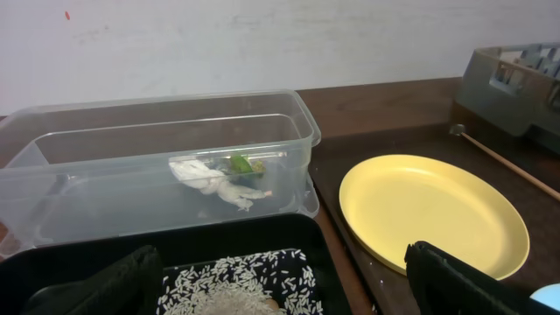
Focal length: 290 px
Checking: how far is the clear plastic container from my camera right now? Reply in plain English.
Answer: Roughly 23.1 centimetres.
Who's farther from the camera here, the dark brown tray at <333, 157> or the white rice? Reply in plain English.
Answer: The dark brown tray, it's more distant.
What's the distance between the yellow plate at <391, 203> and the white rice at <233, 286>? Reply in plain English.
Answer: The distance is about 19.9 centimetres.
